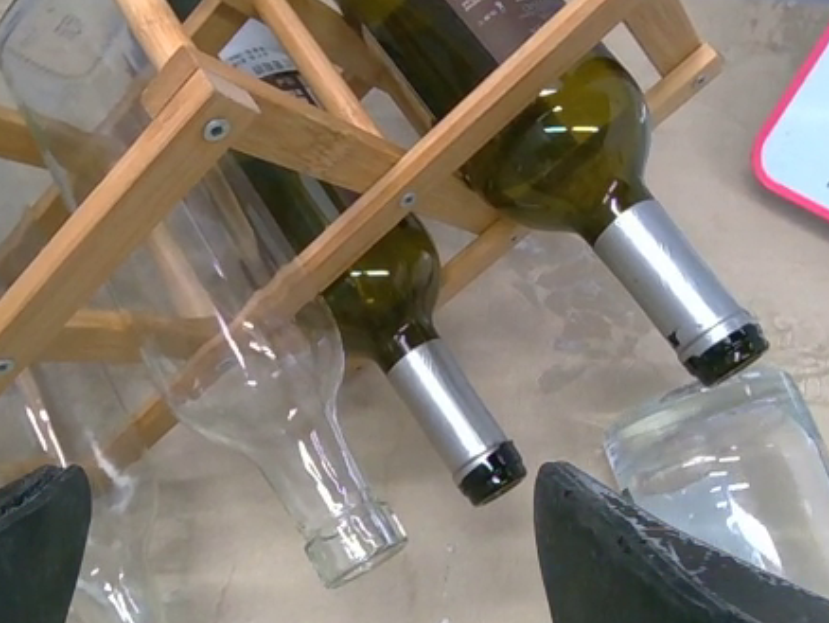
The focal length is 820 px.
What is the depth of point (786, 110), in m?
0.49
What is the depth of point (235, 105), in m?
0.21
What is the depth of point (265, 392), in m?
0.26
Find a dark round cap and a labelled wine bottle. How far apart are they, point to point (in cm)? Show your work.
Dark round cap: pixel (496, 474), depth ~ 33.0 cm
Labelled wine bottle: pixel (381, 300), depth ~ 34.8 cm
Difference across the image ~ 8.5 cm
Depth difference = 34.8 - 33.0 = 1.8 cm
Straight-line distance = sqrt(difference across the image**2 + depth difference**2) = sqrt(8.5**2 + 1.8**2) = 8.7 cm
